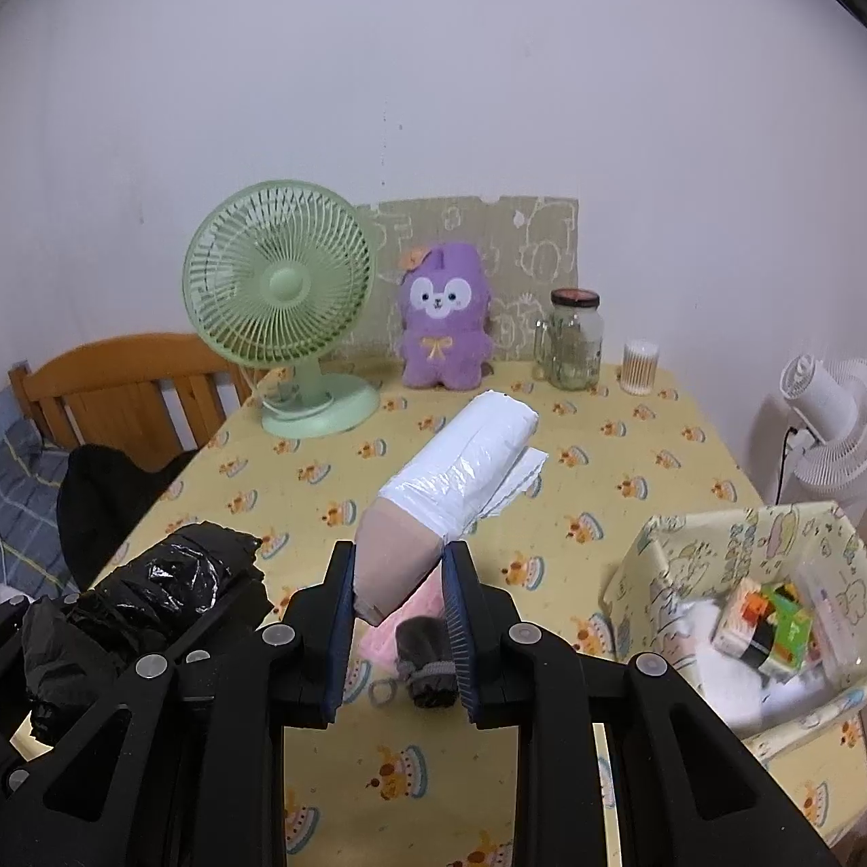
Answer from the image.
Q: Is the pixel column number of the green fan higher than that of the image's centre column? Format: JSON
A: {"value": "no"}
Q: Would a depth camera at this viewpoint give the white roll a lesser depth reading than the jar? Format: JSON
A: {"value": "yes"}
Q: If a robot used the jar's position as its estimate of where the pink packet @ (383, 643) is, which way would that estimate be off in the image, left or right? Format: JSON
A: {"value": "right"}
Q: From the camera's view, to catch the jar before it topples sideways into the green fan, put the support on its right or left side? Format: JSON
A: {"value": "left"}
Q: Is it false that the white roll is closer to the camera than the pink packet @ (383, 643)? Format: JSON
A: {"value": "no"}
